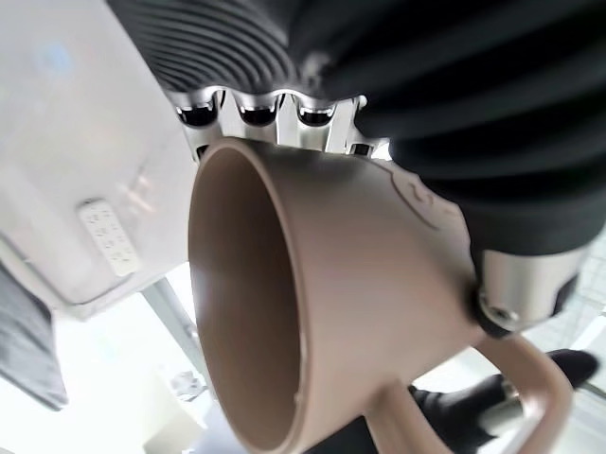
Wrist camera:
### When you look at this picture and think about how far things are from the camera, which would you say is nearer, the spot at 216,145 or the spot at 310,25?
spot at 310,25

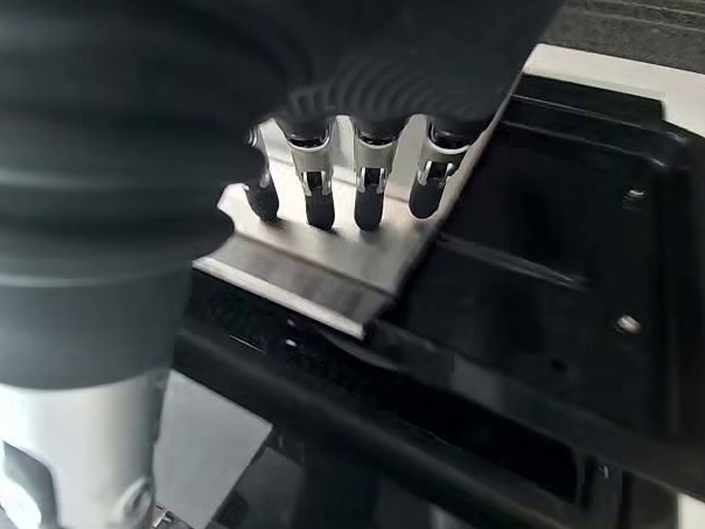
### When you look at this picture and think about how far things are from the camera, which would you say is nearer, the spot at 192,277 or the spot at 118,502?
spot at 118,502

